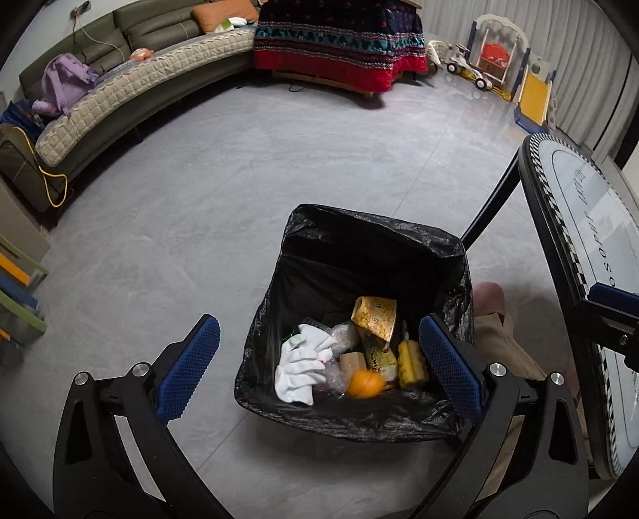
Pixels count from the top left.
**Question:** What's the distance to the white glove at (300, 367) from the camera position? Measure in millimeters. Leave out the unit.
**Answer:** 383

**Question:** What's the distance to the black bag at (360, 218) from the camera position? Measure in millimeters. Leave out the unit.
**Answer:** 407

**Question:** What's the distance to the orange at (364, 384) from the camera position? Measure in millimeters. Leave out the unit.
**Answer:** 403

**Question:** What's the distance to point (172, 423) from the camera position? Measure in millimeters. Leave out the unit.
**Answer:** 384

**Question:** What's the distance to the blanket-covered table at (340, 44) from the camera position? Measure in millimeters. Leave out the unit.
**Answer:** 923

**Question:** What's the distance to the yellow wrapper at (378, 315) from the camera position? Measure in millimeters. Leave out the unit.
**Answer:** 459

